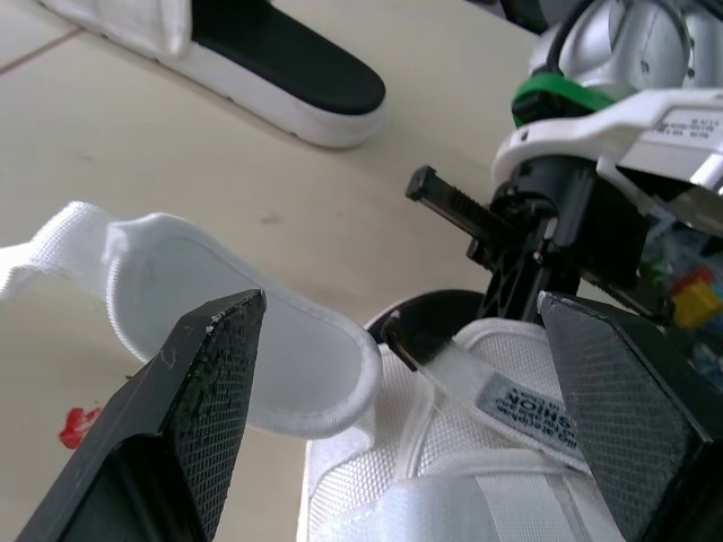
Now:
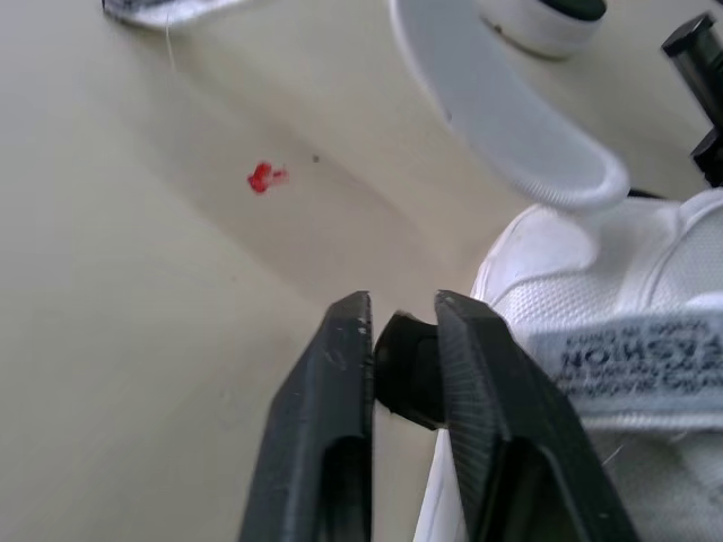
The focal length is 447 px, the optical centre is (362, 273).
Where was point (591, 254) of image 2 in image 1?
[371, 437]
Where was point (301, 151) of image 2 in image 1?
[111, 377]
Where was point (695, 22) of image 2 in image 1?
[422, 173]
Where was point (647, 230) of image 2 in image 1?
[413, 399]
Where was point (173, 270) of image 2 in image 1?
out of view
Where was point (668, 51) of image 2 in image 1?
[411, 198]
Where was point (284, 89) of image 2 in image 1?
[80, 311]
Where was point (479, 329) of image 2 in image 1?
on the gripper
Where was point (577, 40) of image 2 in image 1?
[366, 128]
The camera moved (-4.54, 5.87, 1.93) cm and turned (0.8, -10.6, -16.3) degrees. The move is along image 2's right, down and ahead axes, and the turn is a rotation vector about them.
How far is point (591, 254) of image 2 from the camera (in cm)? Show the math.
Same point in image 1: (371, 437)
Lens distortion: small
Without the rotation = (371, 437) rotated by (-0.8, 10.6, 16.3) degrees = (405, 454)
Shift in y = 454 − 254 = 200 px
Pixels from centre = 454 − 273 = 181 px
Depth = (focal length × move down − pixels from centre × move ahead) ÷ shift = (447 × 5.87 − 181 × 1.93) ÷ 200 = (2623.89 − 349.33) ÷ 200 = 2274.56 ÷ 200 = 11.4 cm
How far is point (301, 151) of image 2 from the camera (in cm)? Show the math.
Same point in image 1: (111, 377)
Lens distortion: small
Without the rotation = (111, 377) rotated by (-0.8, 10.6, 16.3) degrees = (192, 317)
Shift in y = 317 − 151 = 166 px
Pixels from centre = 317 − 273 = 44 px
Depth = (focal length × move down − pixels from centre × move ahead) ÷ shift = (447 × 5.87 − 44 × 1.93) ÷ 166 = (2623.89 − 84.92) ÷ 166 = 2538.97 ÷ 166 = 15.3 cm
